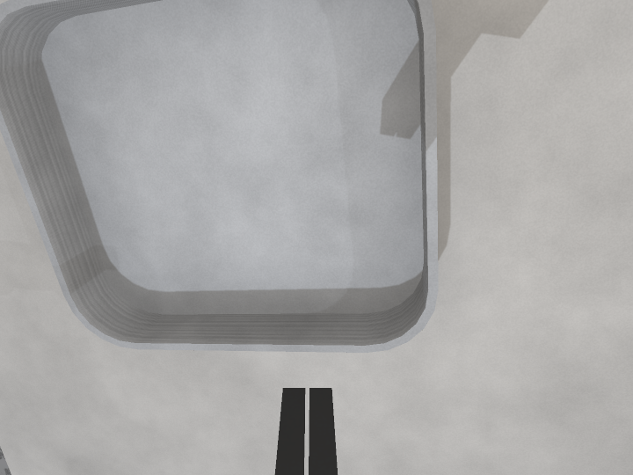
Prompt: The surface at (503, 240) — depth?
Response: 0.181 m

Prompt: What's the range from the camera to the tray at (230, 167)?
Response: 0.187 m

Prompt: Guess how far the surface at (454, 400) is from the lens.
Response: 0.218 m

Prompt: Distance between the tray at (230, 167) and the surface at (345, 38) please
Response: 0.074 m

Prompt: distance from camera to the surface at (117, 88)?
Response: 0.182 m

Prompt: what is distance of the surface at (486, 72) to the camera
Response: 0.157 m

Prompt: Please tell me the depth of the surface at (345, 38) as seen from the camera.
Response: 0.159 m

Prompt: The surface at (117, 88) and the surface at (574, 10): distance?
Response: 0.187 m

